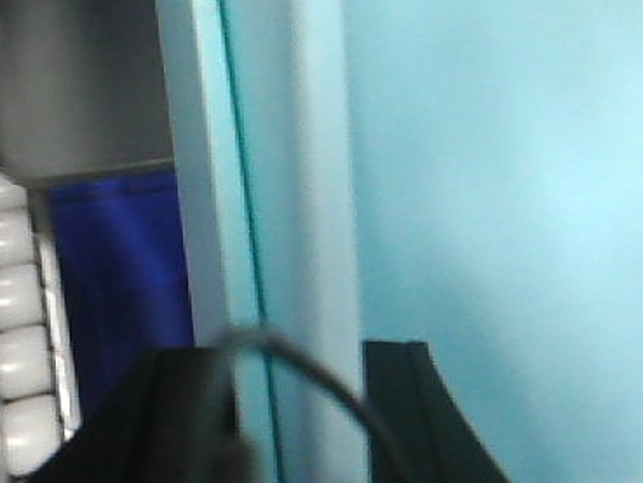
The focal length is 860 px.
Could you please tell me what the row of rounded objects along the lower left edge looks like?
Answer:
A row of white rollers
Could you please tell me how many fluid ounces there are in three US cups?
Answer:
There are 24 US fluid ounces in three US cups.
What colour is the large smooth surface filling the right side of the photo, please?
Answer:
Light blue
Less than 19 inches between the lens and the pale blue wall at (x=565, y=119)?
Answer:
Yes.
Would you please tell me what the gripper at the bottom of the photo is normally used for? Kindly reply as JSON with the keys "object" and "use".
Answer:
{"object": "gripper", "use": "grasping and holding objects"}
